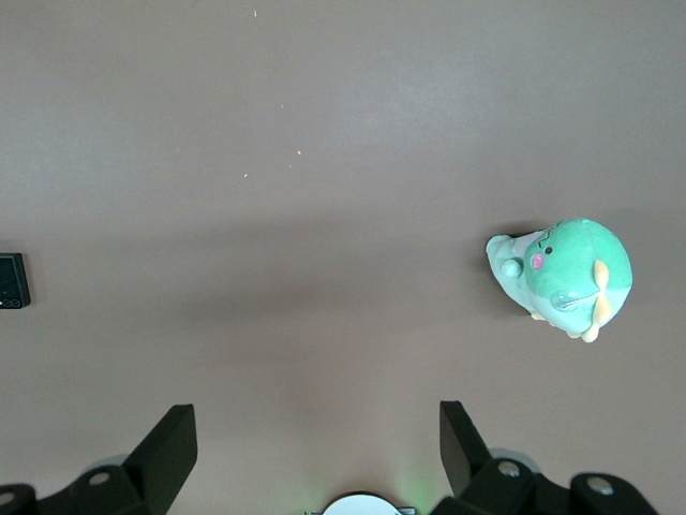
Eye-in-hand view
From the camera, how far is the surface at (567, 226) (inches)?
The camera is 17.3 inches from the surface at (567, 226).
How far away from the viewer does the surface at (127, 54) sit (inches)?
21.4 inches, roughly.
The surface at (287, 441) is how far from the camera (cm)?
Looks like 68.8 centimetres.
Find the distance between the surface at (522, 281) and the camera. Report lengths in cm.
Looks like 50.0 centimetres.
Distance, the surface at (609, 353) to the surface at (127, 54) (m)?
About 0.812 metres, straight-line.
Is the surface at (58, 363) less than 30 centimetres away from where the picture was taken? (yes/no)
No
